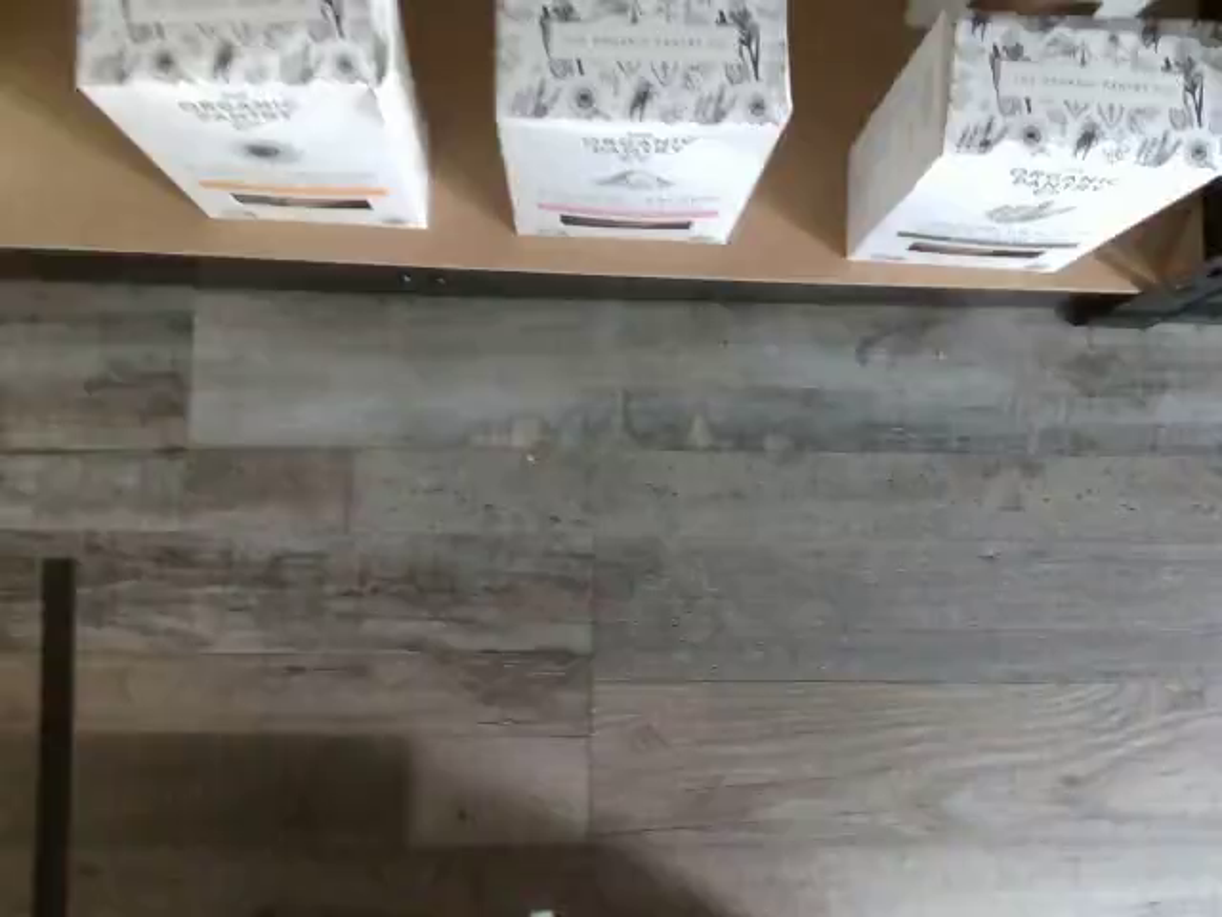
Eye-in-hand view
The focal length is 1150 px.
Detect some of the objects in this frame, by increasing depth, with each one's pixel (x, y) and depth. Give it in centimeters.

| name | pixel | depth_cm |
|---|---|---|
| white printed box | [631, 119] | 47.6 |
| white printed box | [1007, 142] | 47.8 |
| white printed box | [256, 109] | 48.8 |
| brown shelf | [69, 180] | 64.1 |

